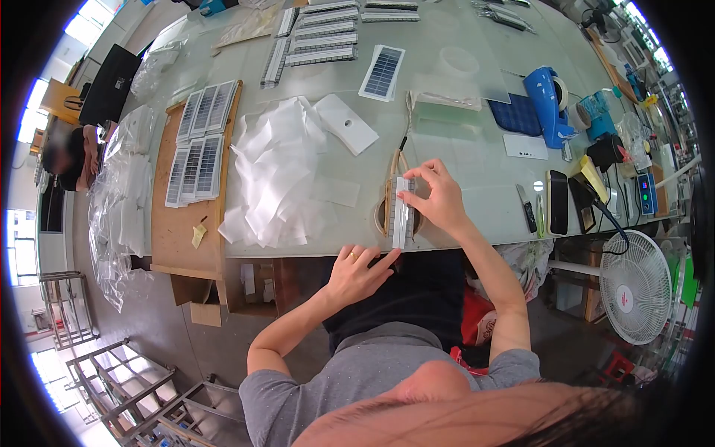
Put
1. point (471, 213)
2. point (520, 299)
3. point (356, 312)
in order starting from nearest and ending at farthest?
point (520, 299)
point (471, 213)
point (356, 312)

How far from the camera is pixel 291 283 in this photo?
3.480 ft

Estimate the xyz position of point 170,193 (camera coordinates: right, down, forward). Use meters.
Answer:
(-0.448, -0.077, 0.407)

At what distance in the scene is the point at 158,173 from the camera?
45.7 cm

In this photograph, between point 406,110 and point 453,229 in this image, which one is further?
point 406,110

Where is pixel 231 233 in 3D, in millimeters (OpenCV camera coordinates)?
(-261, 16, 419)

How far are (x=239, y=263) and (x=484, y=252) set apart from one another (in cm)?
104.0

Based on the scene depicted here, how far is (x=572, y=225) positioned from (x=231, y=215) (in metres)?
0.835

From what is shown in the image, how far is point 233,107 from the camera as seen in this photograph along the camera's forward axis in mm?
445

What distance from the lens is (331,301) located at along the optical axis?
39.0cm

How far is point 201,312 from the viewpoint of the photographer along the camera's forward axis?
991 mm

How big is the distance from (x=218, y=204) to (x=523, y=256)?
1.123m

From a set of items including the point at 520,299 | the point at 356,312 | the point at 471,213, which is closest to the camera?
the point at 520,299

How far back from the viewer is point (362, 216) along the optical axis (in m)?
0.438

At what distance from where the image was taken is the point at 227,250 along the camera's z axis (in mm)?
449

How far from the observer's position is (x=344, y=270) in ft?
1.261

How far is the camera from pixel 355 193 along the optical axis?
0.439 m

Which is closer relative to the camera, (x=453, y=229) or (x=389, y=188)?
(x=453, y=229)

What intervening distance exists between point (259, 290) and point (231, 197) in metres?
0.757

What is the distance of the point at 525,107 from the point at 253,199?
708 mm

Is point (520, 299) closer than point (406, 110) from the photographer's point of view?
Yes

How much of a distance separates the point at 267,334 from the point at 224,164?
37.0 cm

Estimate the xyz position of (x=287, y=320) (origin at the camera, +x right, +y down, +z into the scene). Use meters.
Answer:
(-0.132, 0.175, 0.388)
